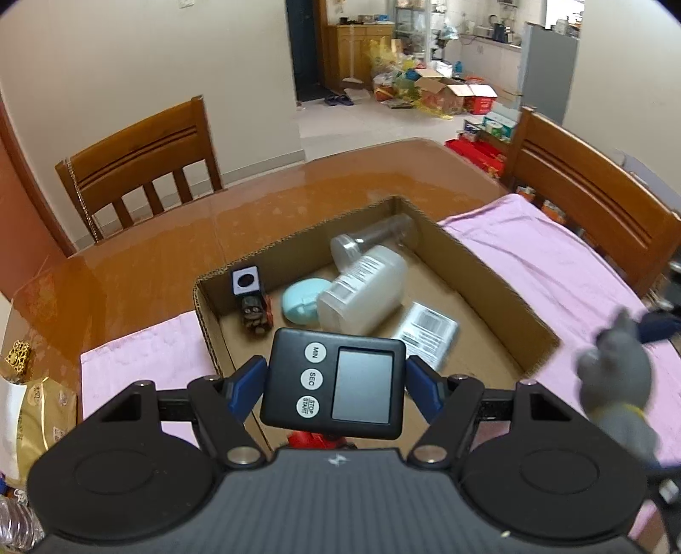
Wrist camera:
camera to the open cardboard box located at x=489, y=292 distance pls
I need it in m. around 0.281 metres
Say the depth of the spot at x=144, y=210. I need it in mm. around 1635 millimetres
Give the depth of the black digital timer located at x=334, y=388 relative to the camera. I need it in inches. around 5.5 inches
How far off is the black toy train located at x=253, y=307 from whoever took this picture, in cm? around 28.5 centimetres
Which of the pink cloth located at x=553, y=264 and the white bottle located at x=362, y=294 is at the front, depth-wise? the white bottle
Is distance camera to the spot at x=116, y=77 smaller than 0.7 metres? no
